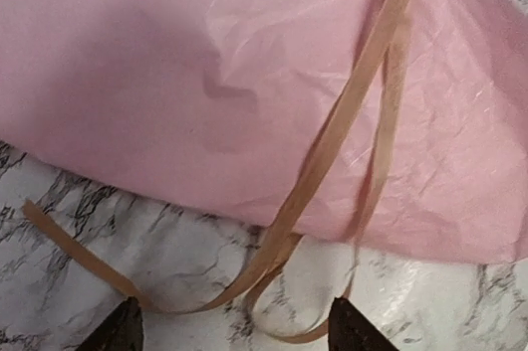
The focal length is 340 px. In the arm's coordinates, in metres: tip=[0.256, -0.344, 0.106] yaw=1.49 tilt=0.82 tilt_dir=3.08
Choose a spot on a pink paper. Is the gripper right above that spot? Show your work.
Pink paper: pixel (159, 46)
Where the gripper would land: (238, 296)
Offset right in the picture ~ -0.035 m
Offset up in the picture ~ 0.115 m
Picture right, in the arm's axes = (cos(yaw), sin(yaw)) = (cos(1.49), sin(1.49)) = (0.081, 0.997)
Picture up, in the arm's axes = (-sin(yaw), cos(yaw)) = (-0.997, 0.081)
Move = offset right * picture right + offset up * picture up = -0.035 * (0.081, 0.997) + 0.115 * (-0.997, 0.081) = (-0.117, -0.026) m
Goal = tip + move = (0.256, -0.344) + (-0.117, -0.026) = (0.139, -0.370) m
Length of the move = sqrt((-0.117)**2 + (-0.026)**2) = 0.120 m
Lined up (within 0.02 m)? 0.120 >= 0.02, so no
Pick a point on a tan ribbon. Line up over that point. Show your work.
Tan ribbon: pixel (388, 39)
Where the gripper would land: (238, 296)
Offset right in the picture ~ 0.074 m
Offset up in the picture ~ 0.114 m
Picture right, in the arm's axes = (cos(yaw), sin(yaw)) = (cos(1.49), sin(1.49)) = (0.081, 0.997)
Picture up, in the arm's axes = (-sin(yaw), cos(yaw)) = (-0.997, 0.081)
Move = offset right * picture right + offset up * picture up = 0.074 * (0.081, 0.997) + 0.114 * (-0.997, 0.081) = (-0.108, 0.083) m
Goal = tip + move = (0.256, -0.344) + (-0.108, 0.083) = (0.148, -0.261) m
Length of the move = sqrt((-0.108)**2 + 0.083**2) = 0.136 m
Lined up before moving (within 0.02 m)? 0.136 >= 0.02, so no
